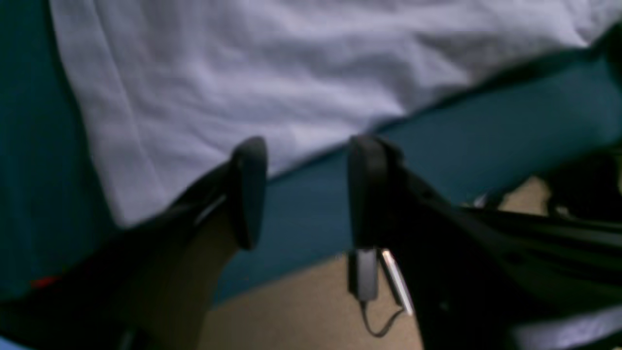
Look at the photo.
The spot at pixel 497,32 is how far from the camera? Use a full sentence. Looking through the camera, the spot at pixel 497,32 is about 15.9 cm away.
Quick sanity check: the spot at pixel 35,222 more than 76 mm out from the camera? Yes
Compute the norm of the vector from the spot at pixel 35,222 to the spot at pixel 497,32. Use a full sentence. The real-world distance between the spot at pixel 35,222 and the spot at pixel 497,32 is approximately 30.3 cm.
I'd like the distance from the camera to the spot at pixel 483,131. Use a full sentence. From the lens, the spot at pixel 483,131 is about 17.4 cm away.
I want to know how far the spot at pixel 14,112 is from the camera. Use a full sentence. Relative to the camera, the spot at pixel 14,112 sits at a depth of 15.6 cm.
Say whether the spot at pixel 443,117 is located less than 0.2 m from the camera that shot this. Yes
